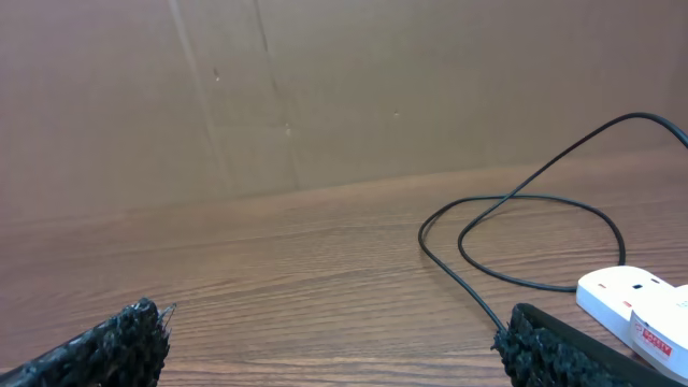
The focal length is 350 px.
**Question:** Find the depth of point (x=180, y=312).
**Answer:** 40 cm

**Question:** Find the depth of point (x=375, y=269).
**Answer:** 41 cm

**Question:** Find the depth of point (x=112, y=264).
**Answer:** 53 cm

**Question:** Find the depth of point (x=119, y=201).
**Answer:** 72 cm

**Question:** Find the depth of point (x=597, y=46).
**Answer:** 51 cm

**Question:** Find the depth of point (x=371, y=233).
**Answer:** 48 cm

